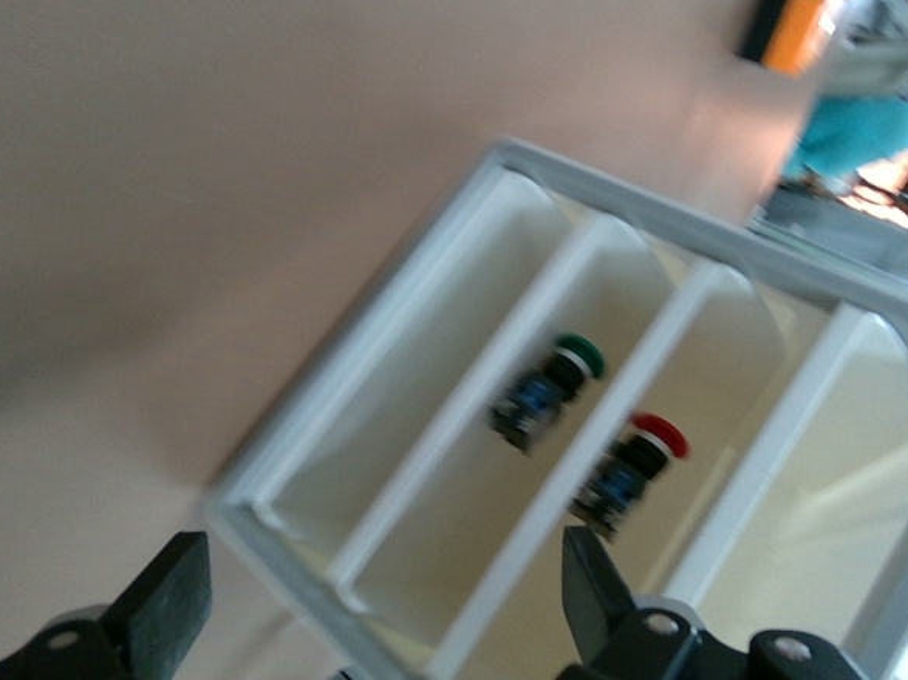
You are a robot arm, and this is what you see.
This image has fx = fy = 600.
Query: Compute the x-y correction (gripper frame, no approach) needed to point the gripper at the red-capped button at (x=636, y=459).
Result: 0.137 m right, 0.043 m down.
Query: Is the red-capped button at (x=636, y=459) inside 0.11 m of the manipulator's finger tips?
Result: No.
